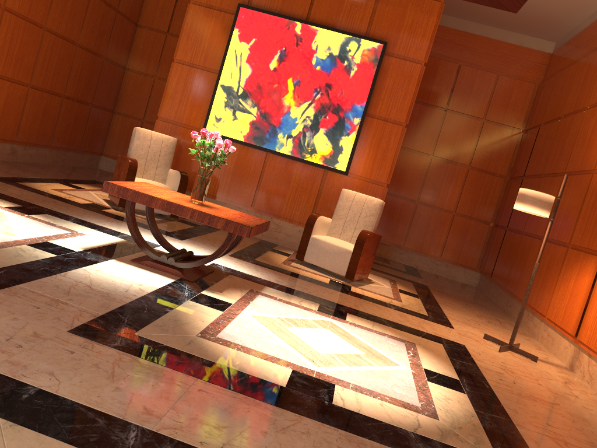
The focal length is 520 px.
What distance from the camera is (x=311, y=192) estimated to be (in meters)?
6.70

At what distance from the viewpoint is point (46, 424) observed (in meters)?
1.67

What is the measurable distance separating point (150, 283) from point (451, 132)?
6.43 m

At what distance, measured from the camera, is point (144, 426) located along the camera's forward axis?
1.82 meters

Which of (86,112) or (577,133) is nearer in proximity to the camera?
(577,133)

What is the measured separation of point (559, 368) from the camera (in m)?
4.55

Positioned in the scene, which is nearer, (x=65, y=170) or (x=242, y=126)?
(x=242, y=126)

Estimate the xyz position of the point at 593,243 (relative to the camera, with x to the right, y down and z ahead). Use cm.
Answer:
(276, 38, 482)

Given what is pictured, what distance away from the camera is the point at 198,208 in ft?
12.5

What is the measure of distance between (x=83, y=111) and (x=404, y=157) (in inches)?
210

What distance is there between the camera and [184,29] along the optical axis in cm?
687

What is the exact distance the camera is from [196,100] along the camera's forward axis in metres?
6.88

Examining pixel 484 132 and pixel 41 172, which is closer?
pixel 41 172

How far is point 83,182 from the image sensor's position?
7.15m

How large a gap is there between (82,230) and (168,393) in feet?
8.85

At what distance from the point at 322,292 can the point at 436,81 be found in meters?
5.19

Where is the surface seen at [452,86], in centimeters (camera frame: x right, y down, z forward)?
(254, -194, 855)

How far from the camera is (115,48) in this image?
8.77 meters

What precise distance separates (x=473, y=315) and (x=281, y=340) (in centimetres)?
353

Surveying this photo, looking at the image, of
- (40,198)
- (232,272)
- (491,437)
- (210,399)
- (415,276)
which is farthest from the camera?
(415,276)

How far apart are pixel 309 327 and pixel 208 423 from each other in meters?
1.65

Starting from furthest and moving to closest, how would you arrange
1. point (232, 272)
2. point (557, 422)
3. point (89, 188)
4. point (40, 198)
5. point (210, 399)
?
point (89, 188)
point (40, 198)
point (232, 272)
point (557, 422)
point (210, 399)

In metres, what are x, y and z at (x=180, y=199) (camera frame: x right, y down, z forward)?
(-0.92, -0.03, 4.02)
